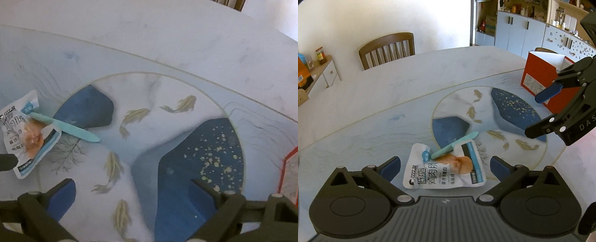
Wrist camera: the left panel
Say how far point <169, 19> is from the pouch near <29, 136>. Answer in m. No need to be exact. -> 0.34 m
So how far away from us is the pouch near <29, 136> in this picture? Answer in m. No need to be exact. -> 0.22 m
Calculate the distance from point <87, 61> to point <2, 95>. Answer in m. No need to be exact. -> 0.14 m
